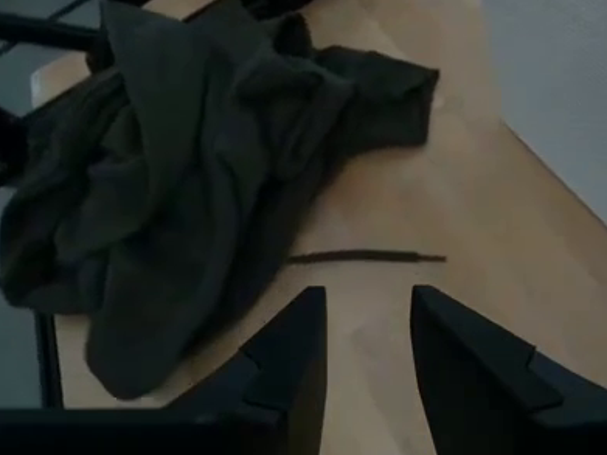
Operator: Tell me how far into the scene pixel x=277, y=83 sits, measured from the camera.
Robot: It's about 0.391m away.
Operator: I want to know how far pixel x=197, y=41 is from pixel x=47, y=176.
Robot: I'd say 0.175m.
Operator: Tell me the distance from the viewpoint to pixel x=197, y=41.
Robot: That's 0.417m.
Operator: Is the camera closer to pixel x=452, y=67 than to pixel x=283, y=387?
Robot: Nope
Operator: Now find how far pixel x=277, y=83 is from pixel x=283, y=387.
Robot: Around 0.354m.
